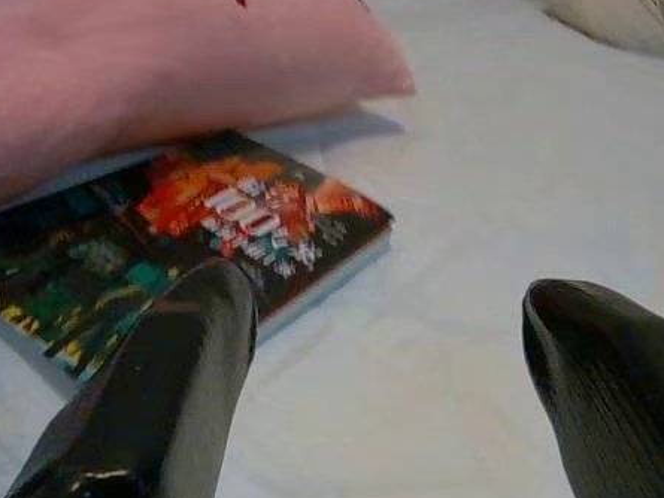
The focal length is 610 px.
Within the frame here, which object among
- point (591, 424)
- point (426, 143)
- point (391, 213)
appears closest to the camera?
point (591, 424)

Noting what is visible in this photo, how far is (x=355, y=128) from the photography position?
0.507 m

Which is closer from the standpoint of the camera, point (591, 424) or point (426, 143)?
point (591, 424)

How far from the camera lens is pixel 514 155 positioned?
0.532m

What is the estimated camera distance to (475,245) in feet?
1.313

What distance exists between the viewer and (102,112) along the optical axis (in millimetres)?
299

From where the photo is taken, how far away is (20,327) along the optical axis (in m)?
0.266

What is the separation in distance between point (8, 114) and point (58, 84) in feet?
0.092

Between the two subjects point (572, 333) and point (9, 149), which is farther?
point (9, 149)

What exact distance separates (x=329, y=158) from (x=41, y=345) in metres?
0.253

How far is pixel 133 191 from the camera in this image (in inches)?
13.83

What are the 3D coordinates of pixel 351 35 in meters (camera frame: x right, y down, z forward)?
(0.014, -0.149, 0.420)

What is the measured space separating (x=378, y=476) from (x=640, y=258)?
0.288 meters

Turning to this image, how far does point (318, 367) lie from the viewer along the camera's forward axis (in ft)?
0.956

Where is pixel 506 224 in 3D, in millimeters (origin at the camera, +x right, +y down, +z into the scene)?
(125, -17, 434)

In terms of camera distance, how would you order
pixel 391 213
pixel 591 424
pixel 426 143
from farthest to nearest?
pixel 426 143 > pixel 391 213 > pixel 591 424

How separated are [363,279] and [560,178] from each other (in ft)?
0.844

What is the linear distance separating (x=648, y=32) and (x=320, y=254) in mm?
857

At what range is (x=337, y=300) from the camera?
0.329 meters

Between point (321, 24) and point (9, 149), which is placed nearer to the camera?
point (9, 149)

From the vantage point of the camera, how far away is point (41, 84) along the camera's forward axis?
283 mm

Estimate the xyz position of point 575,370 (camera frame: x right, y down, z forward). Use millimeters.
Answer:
(34, 17, 83)

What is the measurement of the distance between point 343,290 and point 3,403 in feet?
0.557
